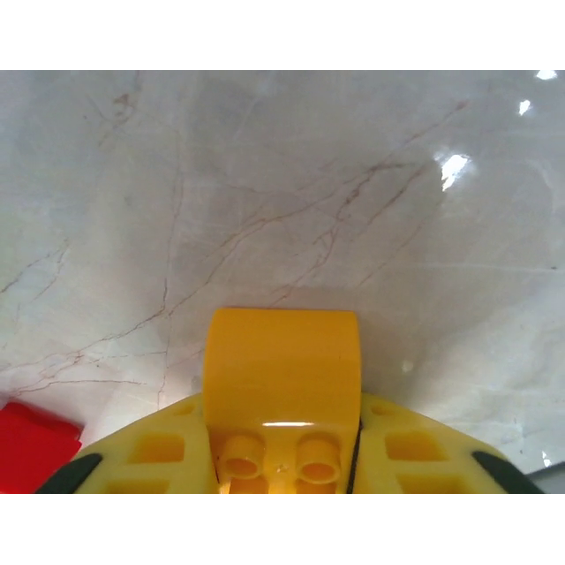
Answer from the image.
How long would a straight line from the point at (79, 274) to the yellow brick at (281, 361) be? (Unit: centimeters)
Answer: 5.0 cm
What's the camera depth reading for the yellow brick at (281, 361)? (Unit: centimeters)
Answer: 6.8 cm
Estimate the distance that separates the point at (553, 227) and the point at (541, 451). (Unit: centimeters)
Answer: 6.9 cm
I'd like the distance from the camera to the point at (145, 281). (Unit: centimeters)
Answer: 7.7 cm
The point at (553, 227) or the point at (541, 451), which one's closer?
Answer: the point at (553, 227)
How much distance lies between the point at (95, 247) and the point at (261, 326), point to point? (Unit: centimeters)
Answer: 3.9 cm
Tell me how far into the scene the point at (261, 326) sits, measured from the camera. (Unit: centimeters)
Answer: 7.2 cm
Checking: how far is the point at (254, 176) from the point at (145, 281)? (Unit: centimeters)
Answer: 3.5 cm
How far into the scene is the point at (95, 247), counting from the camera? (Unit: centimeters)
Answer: 7.4 cm
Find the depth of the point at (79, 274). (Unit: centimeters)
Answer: 7.8 cm
